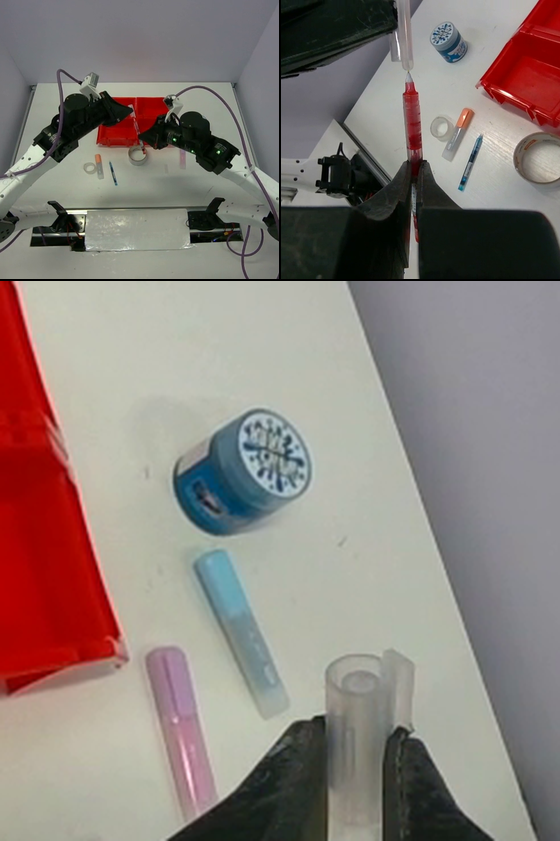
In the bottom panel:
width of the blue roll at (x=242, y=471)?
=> approx. 6.0cm
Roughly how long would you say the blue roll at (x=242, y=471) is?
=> approx. 9.5cm
